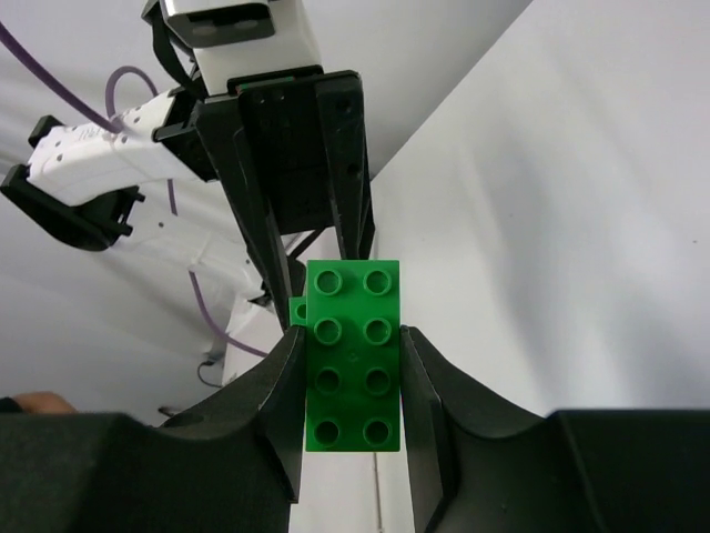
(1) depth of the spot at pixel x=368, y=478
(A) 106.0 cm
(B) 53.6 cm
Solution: (B) 53.6 cm
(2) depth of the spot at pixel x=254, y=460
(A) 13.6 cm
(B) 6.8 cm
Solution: (B) 6.8 cm
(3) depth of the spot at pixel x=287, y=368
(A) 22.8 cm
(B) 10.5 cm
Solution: (B) 10.5 cm
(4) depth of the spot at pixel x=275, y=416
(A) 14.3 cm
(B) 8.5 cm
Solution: (B) 8.5 cm
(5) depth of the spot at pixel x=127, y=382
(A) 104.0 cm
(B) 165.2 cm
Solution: (B) 165.2 cm
